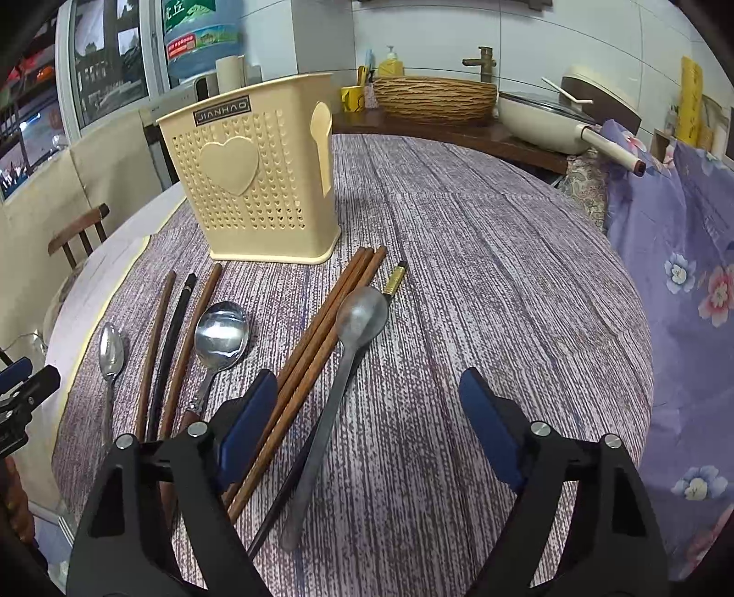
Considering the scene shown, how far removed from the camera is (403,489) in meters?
0.114

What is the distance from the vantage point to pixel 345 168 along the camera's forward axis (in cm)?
39.8

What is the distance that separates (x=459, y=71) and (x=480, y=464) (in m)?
1.175

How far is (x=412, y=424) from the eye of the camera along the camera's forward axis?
0.460 feet

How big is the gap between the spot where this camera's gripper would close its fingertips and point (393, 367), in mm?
41

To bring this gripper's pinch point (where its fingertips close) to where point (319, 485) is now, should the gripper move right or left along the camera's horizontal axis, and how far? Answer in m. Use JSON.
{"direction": "left", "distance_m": 0.026}

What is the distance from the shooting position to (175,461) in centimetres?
5.3

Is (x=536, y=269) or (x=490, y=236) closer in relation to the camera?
(x=536, y=269)

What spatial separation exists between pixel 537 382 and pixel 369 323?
11.4 centimetres

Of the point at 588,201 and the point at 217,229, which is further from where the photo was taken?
the point at 588,201

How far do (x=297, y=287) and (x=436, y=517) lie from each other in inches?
7.33

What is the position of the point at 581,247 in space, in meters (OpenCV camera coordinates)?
(0.243, -0.055, 0.249)

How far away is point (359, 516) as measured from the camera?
10.6 centimetres

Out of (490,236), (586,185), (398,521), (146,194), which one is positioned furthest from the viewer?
(146,194)

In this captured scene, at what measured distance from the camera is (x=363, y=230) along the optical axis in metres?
0.272

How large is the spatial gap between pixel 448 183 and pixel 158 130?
1.009 m

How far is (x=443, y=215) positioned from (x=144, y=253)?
0.379 m

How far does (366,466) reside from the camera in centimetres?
12.5

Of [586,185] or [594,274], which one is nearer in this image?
[594,274]

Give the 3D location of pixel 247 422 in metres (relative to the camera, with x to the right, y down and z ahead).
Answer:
(-0.039, 0.041, 0.080)

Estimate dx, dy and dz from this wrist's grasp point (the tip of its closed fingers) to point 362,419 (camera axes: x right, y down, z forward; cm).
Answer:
(-0.4, 3.0, 1.5)

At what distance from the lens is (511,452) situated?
64mm

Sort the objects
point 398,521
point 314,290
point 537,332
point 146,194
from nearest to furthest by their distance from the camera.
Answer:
point 398,521
point 537,332
point 314,290
point 146,194

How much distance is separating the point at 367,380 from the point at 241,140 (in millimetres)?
182

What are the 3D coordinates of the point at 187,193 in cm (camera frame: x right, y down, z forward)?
(-16.0, -9.2, 20.2)

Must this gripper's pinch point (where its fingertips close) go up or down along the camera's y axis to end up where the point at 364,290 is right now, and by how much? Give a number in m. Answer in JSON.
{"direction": "up", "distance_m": 0.041}

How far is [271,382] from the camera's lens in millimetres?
103
